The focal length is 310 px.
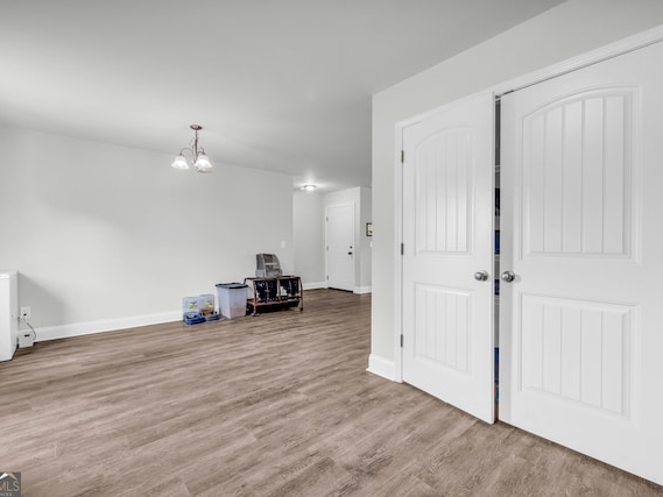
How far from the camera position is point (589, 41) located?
165 centimetres

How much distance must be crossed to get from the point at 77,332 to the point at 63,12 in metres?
3.55

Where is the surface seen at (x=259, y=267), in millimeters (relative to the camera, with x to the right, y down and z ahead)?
(-1264, 322, 5397)

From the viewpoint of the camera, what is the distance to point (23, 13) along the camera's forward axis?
1696 mm

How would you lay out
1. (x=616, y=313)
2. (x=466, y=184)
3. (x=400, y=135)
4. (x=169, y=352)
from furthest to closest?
(x=169, y=352) > (x=400, y=135) > (x=466, y=184) > (x=616, y=313)

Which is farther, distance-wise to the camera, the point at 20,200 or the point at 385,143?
the point at 20,200

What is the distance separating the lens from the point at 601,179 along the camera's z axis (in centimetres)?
160

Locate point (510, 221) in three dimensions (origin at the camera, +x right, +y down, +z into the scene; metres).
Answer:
(1.06, -0.16, 1.92)

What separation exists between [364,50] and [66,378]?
347cm

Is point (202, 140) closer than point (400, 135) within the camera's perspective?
No

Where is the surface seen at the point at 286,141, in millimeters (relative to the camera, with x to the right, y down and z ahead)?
(-593, -1374, 4010)

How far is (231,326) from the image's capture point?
4247mm

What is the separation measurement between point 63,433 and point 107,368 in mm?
1088

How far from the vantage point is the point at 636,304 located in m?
1.51

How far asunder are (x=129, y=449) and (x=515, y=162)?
2.70 m

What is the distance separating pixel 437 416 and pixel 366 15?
97.5 inches

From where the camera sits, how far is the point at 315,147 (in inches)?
169

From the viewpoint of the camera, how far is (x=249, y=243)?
5422 millimetres

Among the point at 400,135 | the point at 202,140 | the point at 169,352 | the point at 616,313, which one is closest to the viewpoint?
the point at 616,313

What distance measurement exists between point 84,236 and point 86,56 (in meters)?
2.51

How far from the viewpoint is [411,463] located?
1593 mm

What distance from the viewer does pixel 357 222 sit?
733 centimetres
